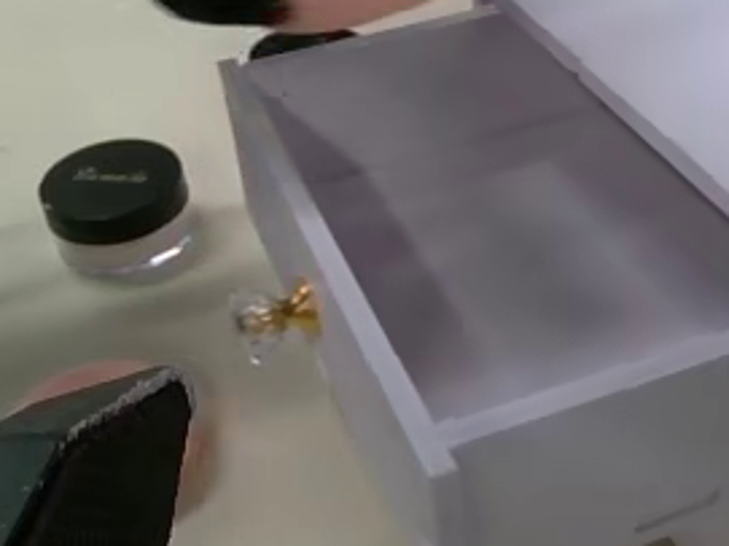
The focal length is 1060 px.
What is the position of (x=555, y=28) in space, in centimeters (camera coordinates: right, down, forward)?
(4.7, -6.1, 26.3)

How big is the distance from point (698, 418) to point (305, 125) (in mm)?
138

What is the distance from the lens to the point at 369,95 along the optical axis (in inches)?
11.12

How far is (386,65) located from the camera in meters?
0.281

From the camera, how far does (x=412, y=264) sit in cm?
26.5

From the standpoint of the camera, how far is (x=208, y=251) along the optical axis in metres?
0.409

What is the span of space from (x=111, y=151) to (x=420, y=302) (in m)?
0.204

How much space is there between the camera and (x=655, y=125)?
0.226 metres

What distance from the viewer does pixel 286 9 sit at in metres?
0.218

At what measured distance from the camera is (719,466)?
19.5cm

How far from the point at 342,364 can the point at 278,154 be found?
0.053 m

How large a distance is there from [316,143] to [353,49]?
1.04 inches

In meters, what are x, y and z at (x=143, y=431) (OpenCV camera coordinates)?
(-0.018, 0.013, 0.091)

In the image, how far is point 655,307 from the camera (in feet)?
0.802

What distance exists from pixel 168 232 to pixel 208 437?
0.325ft

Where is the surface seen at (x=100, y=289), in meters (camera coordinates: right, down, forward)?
(-0.095, 0.006, 0.397)

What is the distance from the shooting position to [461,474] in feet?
0.553

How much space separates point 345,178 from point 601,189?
0.224 ft
